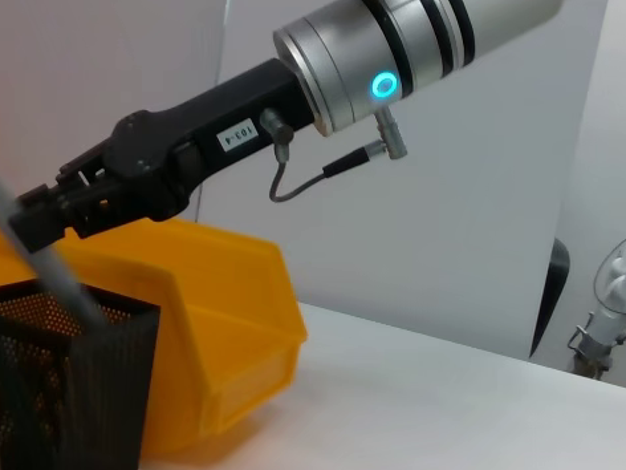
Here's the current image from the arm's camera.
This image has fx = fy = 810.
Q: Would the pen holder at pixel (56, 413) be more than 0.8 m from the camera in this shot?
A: No.
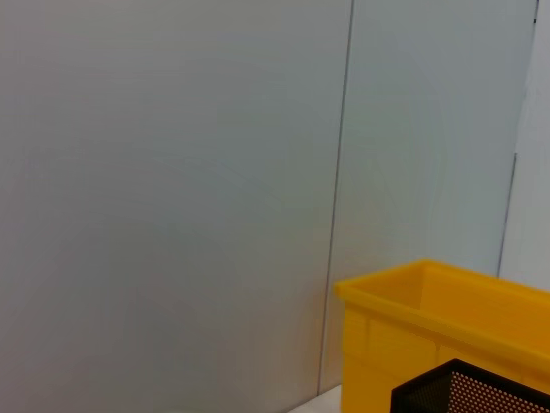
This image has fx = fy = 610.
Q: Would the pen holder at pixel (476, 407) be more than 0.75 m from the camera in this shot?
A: No.
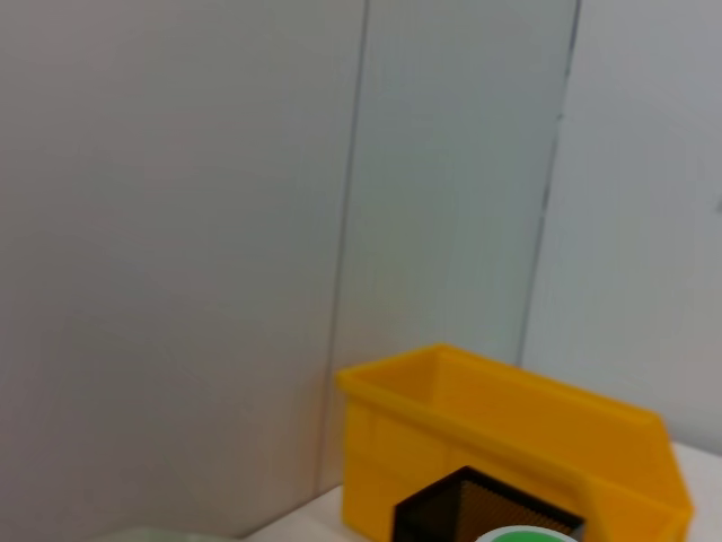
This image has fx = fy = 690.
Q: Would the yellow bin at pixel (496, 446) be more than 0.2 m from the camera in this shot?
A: Yes.
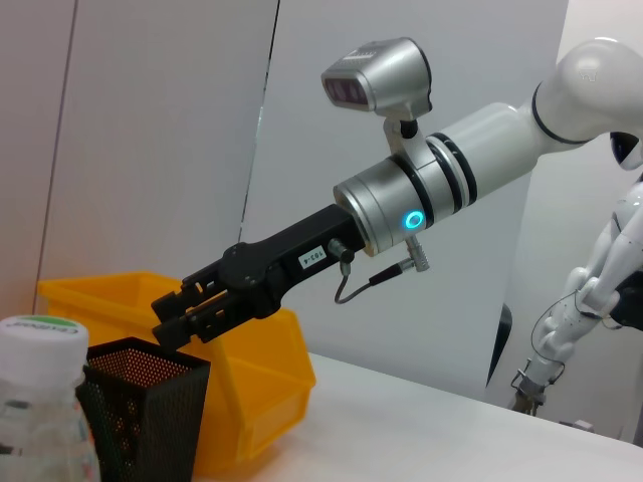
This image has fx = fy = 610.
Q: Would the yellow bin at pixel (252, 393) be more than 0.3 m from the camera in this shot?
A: Yes.
